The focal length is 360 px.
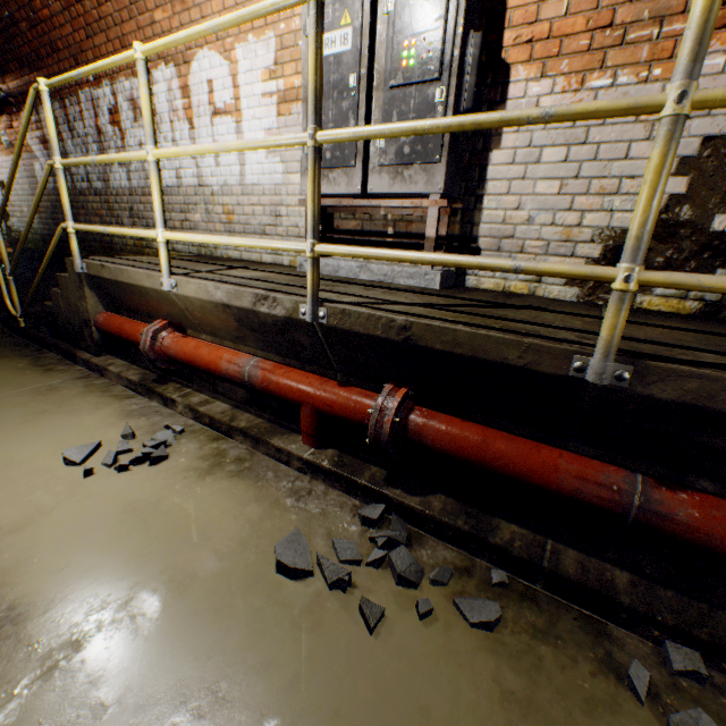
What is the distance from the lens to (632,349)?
1289mm

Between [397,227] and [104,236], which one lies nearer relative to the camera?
[397,227]

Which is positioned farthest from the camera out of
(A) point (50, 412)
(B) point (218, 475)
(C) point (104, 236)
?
(C) point (104, 236)

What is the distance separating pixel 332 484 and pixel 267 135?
321 centimetres

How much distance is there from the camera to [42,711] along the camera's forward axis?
1024mm

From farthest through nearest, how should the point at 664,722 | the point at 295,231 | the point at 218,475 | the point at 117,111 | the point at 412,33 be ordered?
1. the point at 117,111
2. the point at 295,231
3. the point at 412,33
4. the point at 218,475
5. the point at 664,722

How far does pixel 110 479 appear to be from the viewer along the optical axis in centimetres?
196

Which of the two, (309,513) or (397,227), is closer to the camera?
(309,513)

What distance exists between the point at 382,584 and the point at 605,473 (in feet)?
3.16

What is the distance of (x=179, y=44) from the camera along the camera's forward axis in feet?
6.10

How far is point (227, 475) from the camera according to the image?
2045 mm

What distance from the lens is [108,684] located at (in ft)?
3.59

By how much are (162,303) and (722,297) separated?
357cm

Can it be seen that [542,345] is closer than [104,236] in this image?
Yes

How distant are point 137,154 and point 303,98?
131cm

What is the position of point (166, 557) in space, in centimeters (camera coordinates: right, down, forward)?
(-82, 81, 152)

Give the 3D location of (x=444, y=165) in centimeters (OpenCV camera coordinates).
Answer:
(53, -128, 236)

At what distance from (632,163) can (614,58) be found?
0.57 metres

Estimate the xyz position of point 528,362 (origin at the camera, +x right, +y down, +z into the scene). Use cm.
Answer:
(62, 0, 136)

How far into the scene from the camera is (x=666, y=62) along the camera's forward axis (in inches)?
75.5

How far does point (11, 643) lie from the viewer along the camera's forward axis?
3.88 feet

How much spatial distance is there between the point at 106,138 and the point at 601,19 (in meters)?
5.53

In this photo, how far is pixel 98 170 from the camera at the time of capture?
5.06 m
